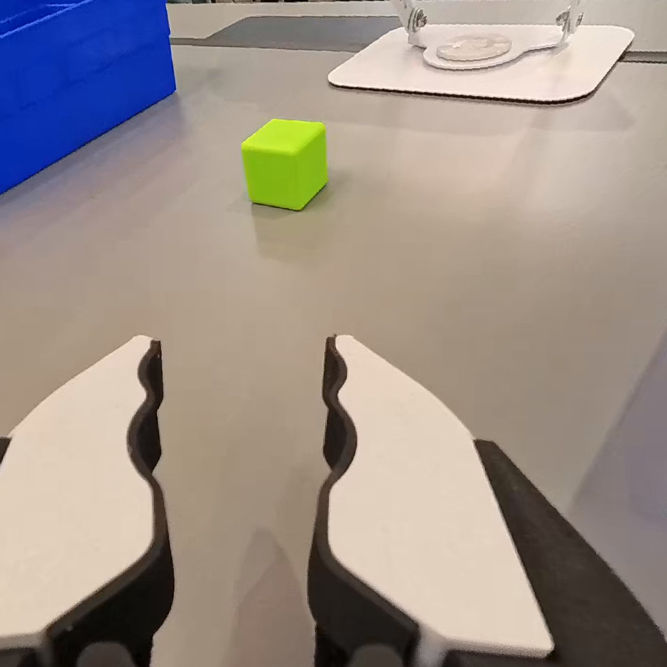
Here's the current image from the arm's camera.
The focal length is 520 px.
camera depth of point x=385, y=628	2.5 inches
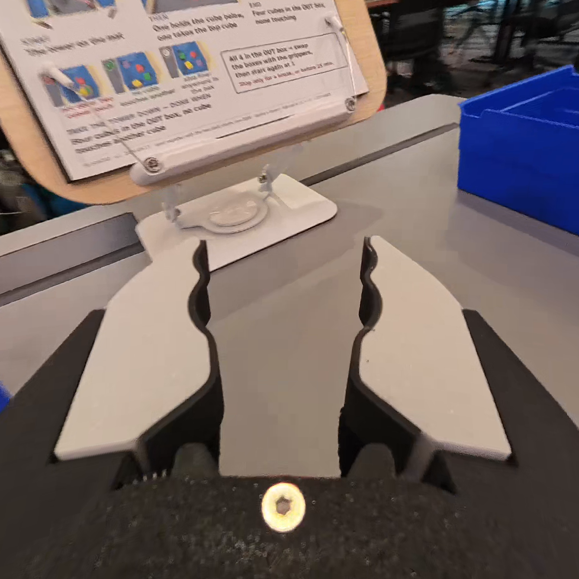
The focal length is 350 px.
camera depth of point x=550, y=218	13.8 inches
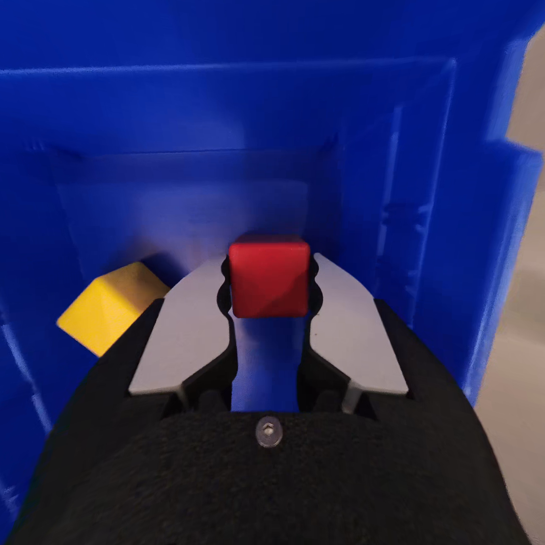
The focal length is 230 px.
camera depth of point x=176, y=368	2.6 inches
